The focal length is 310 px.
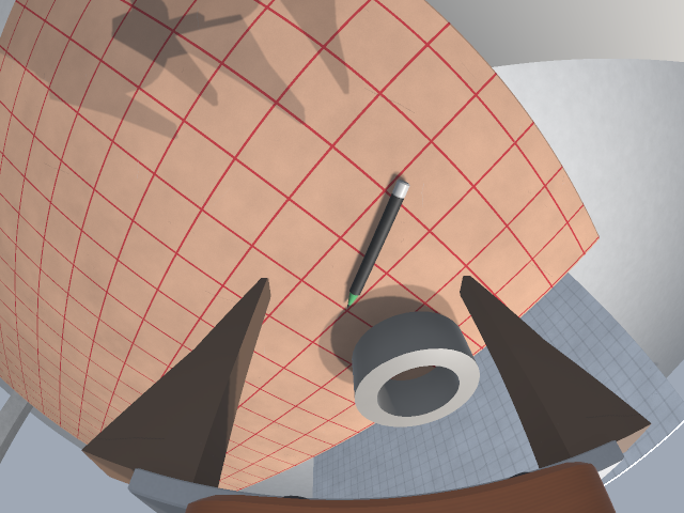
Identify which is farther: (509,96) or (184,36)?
(509,96)

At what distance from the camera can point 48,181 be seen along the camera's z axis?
19.8 centimetres

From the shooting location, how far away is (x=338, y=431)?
1.190 feet

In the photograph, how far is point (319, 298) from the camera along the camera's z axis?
0.262 m

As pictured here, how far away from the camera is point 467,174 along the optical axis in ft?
0.703

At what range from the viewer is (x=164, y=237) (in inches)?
9.09

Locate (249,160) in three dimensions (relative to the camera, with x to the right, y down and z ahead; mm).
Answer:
(-65, -67, 206)

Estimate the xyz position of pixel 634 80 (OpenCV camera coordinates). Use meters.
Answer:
(1.381, -0.831, 0.847)

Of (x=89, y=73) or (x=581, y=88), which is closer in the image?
(x=89, y=73)

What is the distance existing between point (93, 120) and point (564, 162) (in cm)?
147.8

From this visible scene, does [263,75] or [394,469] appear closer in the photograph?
[263,75]

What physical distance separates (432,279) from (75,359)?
0.466 m

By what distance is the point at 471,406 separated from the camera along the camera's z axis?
602 mm

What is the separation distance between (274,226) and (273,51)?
4.94 inches

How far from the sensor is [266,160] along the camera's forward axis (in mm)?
207

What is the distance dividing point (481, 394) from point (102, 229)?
72.7 cm

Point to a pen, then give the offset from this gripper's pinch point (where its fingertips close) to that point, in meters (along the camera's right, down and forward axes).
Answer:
[378, 238], offset (0.016, -0.025, 0.100)

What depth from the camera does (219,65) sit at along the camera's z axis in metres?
0.173
